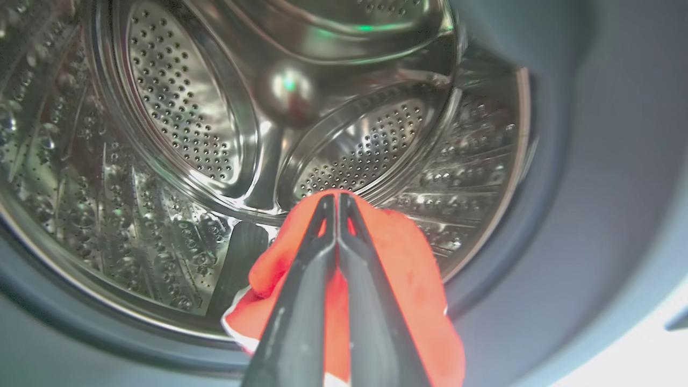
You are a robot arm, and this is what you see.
What's the distance from my viewpoint to point (473, 292)? Tell me briefly.
Answer:
Point (473, 292) sits about 195 mm away.
Distance from camera: which is greater, point (95, 278) or point (166, 312)? Tell me briefly.
Answer:
Point (166, 312).
Estimate the distance from the camera to point (90, 266). Tell me briefly.
Answer:
Around 196 mm.
